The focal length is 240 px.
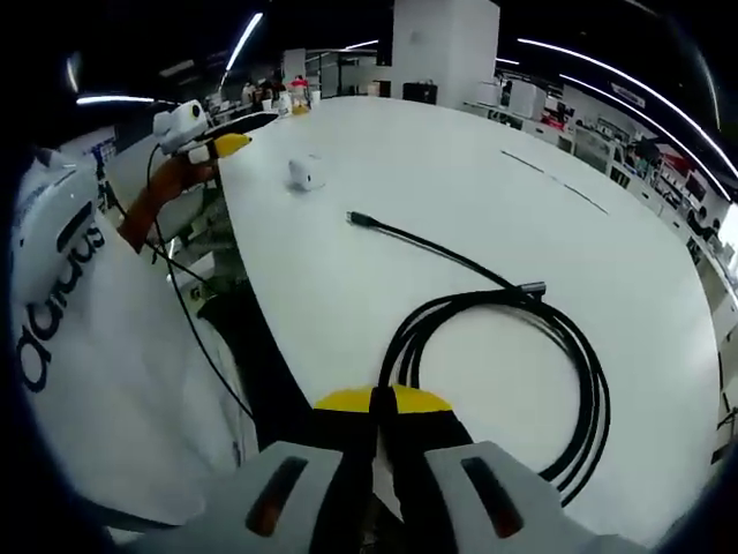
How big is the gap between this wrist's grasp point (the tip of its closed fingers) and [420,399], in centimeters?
3.4

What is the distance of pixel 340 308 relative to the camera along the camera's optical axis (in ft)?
0.557

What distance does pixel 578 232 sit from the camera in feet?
0.853

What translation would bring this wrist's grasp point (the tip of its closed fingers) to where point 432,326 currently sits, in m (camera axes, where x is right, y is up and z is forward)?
(0.022, 0.026, 0.028)

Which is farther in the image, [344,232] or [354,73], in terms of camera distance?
[354,73]

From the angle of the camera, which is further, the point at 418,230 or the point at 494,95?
the point at 494,95

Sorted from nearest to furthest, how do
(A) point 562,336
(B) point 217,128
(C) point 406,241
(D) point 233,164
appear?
(A) point 562,336
(C) point 406,241
(B) point 217,128
(D) point 233,164

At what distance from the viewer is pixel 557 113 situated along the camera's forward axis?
381.6 centimetres

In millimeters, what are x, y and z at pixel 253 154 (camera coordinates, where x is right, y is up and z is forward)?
(-300, 297, 452)

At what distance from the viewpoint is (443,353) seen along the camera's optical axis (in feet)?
0.483

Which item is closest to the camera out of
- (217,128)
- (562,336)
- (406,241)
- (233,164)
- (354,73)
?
(562,336)

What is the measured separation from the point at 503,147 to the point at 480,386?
2.158ft

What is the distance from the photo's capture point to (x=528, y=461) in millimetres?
94

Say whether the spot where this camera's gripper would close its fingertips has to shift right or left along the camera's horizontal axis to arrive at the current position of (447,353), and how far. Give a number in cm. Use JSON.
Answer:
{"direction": "right", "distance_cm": 3.1}

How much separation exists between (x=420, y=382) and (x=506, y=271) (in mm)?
130

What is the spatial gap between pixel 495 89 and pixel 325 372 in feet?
10.082

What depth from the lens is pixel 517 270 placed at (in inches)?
7.90

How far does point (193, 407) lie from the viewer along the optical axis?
21.5cm

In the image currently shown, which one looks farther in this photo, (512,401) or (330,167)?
(330,167)

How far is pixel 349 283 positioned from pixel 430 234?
0.319 feet

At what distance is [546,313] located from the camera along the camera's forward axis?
160 mm

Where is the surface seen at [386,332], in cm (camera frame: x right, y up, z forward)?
(0.3, -3.4, 15.7)

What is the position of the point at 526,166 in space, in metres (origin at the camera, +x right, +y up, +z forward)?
(0.327, 0.261, 0.437)

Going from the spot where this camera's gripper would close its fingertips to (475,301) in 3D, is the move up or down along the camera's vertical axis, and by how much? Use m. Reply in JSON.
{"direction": "up", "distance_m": 0.041}

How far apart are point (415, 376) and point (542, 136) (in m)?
2.645

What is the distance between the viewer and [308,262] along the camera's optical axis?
0.202 meters

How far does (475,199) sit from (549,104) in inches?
274.38
